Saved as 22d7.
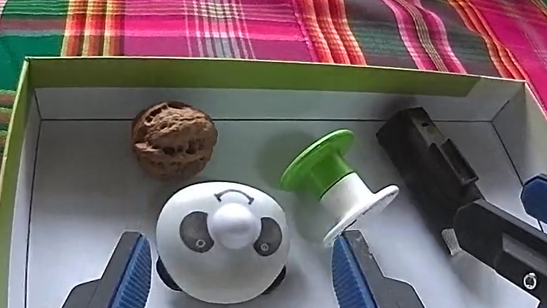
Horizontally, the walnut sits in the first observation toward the left.
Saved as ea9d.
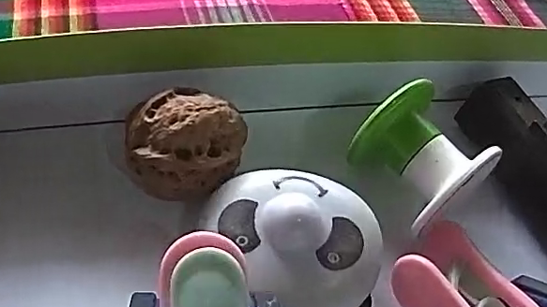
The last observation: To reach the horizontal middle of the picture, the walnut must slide right.
